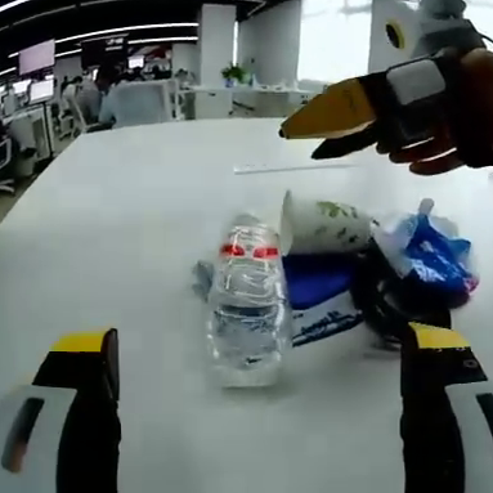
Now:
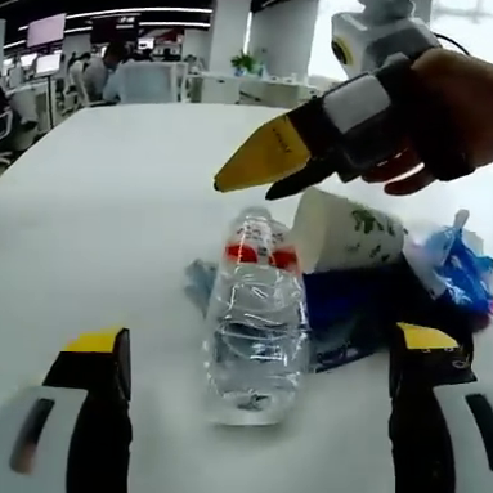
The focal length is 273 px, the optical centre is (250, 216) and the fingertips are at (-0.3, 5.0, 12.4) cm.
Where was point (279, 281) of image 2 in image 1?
[261, 266]
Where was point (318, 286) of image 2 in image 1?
[296, 267]
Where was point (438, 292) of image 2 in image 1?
[405, 272]
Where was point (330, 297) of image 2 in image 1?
[308, 277]
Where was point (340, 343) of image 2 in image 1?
[322, 318]
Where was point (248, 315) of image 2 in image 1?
[241, 297]
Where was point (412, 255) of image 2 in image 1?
[383, 241]
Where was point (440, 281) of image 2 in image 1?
[408, 262]
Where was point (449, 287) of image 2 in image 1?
[417, 267]
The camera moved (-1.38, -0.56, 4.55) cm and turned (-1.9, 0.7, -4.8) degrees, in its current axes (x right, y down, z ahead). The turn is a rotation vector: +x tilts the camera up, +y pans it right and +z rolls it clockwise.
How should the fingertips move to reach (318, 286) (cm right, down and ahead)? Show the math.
In image 1: (296, 267)
Lens distortion: too large to triangulate
Estimated depth ≈ 20.6 cm
Right of the camera ≈ 5.4 cm
Down from the camera ≈ 5.6 cm
From the fingertips = (right, down, depth) - fingertips = (5.4, 5.6, 20.6) - (-0.3, 5.0, 12.4) = (5.7, 0.6, 8.2) cm
Between the fingers? no
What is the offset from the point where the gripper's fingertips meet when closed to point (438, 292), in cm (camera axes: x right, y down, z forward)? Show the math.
In image 1: (405, 272)
Lens distortion: too large to triangulate
Estimated depth ≈ 16.5 cm
Right of the camera ≈ 14.2 cm
Down from the camera ≈ 5.8 cm
From the fingertips = (right, down, depth) - fingertips = (14.2, 5.8, 16.5) - (-0.3, 5.0, 12.4) = (14.5, 0.8, 4.1) cm
Between the fingers? no
